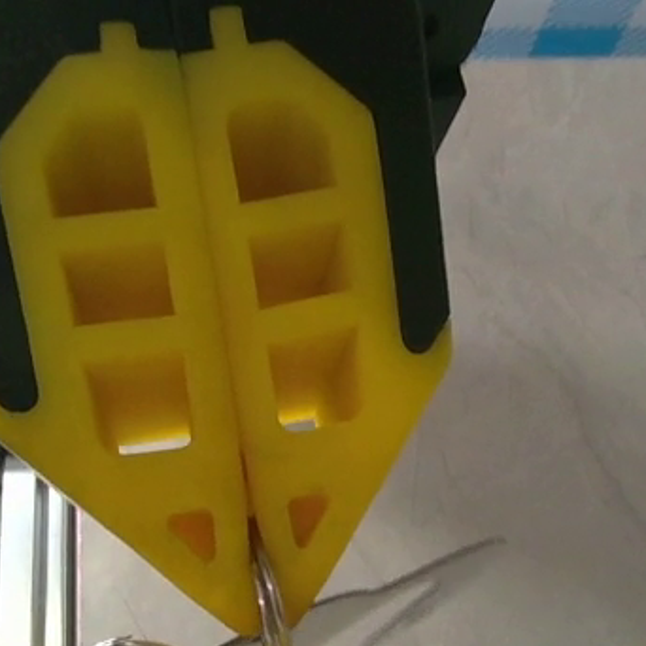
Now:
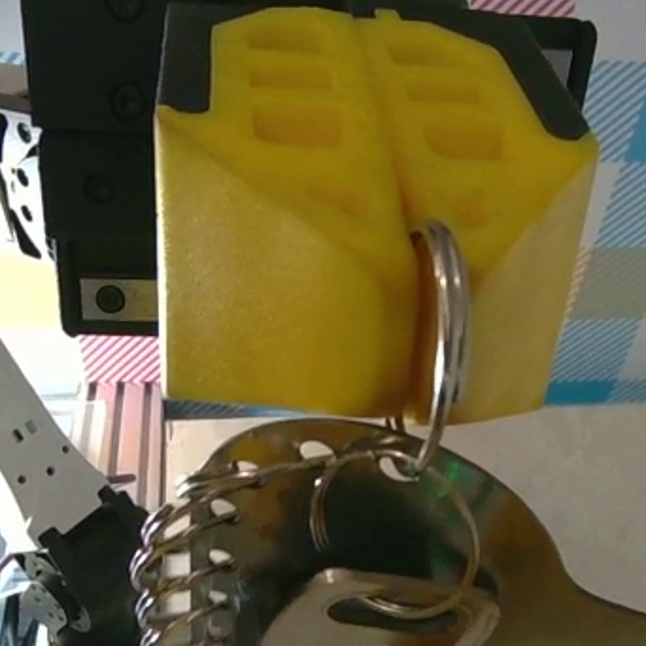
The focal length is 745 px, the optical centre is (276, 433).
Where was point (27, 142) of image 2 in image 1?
out of view
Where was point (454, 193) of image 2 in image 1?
moved
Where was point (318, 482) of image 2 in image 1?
moved
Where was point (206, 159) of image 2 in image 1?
moved
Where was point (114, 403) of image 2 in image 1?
hidden
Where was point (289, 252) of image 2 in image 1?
moved
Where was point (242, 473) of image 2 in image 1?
moved
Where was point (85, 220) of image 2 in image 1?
moved
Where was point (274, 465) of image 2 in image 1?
moved
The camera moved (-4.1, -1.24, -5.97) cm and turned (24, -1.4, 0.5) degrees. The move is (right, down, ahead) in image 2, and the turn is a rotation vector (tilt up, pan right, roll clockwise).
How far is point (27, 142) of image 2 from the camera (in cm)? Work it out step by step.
Match in image 1: out of view, so can't triangulate
Depth by eye ≈ 25.2 cm
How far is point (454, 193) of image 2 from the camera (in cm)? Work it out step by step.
Match in image 1: it moved, so can't triangulate
Depth by eye ≈ 7.2 cm
